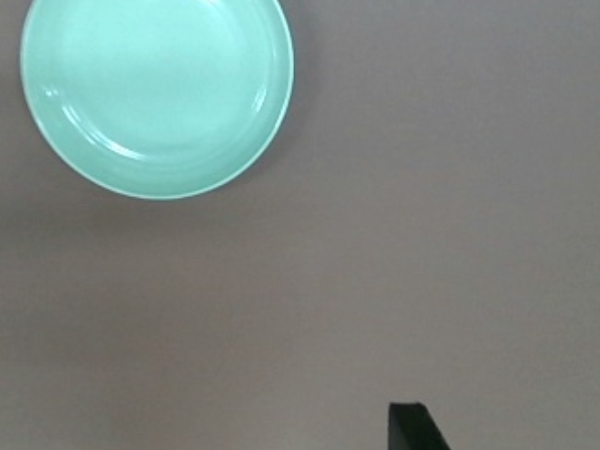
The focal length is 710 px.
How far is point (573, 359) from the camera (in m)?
0.58
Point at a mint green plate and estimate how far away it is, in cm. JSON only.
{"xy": [158, 65], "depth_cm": 53.7}
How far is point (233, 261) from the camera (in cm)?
57.5
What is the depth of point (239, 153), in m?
0.54
